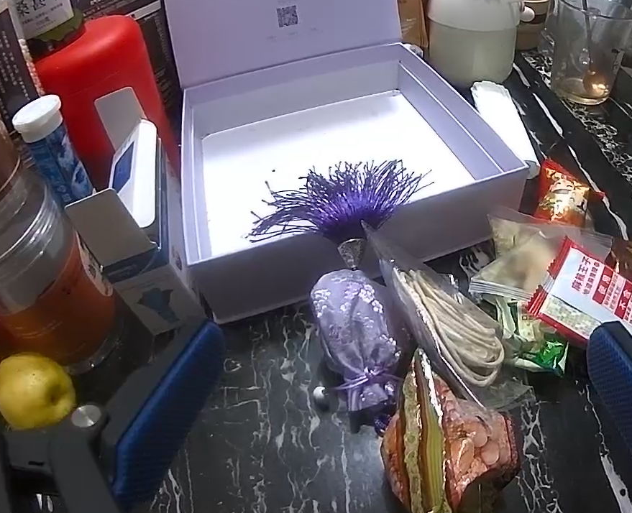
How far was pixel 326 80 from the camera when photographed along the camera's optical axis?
1.347 ft

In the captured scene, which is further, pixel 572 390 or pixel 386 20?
pixel 386 20

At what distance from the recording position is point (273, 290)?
27.3 cm

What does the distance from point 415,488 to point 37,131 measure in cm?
26.0

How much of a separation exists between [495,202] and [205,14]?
30.2 centimetres

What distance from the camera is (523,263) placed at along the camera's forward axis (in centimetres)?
24.8

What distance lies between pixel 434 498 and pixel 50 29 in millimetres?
352

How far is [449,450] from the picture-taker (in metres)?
0.15

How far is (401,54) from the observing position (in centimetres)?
40.0

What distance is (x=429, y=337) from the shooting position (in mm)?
189

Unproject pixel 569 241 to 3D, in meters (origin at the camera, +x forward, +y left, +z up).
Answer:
(0.234, -0.151, 0.006)

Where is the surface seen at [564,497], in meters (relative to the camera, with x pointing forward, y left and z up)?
(0.179, -0.120, -0.132)

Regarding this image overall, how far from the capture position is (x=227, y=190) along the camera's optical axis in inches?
14.35

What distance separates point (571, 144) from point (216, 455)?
385mm

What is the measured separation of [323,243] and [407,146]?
0.16 meters

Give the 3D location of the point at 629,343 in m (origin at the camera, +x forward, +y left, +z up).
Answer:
(0.084, -0.072, -0.023)

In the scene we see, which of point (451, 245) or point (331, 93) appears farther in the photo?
point (331, 93)

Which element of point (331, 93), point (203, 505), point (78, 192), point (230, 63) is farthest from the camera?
point (331, 93)

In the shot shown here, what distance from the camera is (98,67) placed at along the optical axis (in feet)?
0.85

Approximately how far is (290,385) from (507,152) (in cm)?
20.8

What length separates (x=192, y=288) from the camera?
0.27 m

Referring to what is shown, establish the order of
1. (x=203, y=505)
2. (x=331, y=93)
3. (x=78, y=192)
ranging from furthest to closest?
1. (x=331, y=93)
2. (x=78, y=192)
3. (x=203, y=505)
